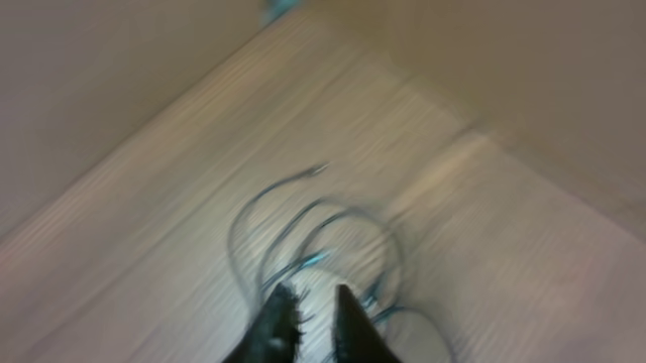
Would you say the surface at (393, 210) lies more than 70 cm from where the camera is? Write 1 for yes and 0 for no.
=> 0
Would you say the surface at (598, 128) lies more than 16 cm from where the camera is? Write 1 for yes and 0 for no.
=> 1
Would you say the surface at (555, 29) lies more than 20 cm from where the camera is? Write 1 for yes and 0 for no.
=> 1
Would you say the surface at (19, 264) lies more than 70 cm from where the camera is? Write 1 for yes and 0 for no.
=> 0
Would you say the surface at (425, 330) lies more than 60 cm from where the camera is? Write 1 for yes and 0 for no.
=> 0
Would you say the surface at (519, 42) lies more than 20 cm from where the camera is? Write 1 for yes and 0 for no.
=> 1
